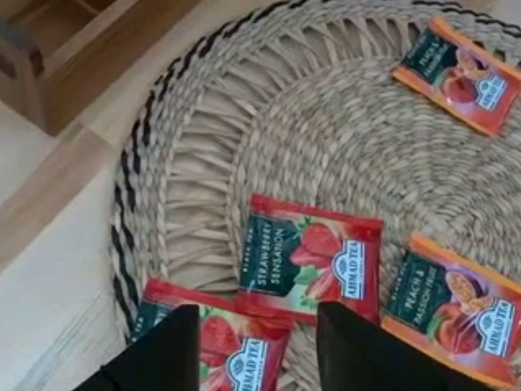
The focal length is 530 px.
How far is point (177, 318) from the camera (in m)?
0.098
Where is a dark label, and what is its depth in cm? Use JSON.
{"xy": [273, 238], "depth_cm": 28.1}
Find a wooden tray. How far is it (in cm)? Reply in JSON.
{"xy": [49, 22], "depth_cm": 31.8}
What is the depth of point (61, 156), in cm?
29.4
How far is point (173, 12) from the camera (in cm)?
33.1
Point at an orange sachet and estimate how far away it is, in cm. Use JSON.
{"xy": [448, 67], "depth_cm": 34.8}
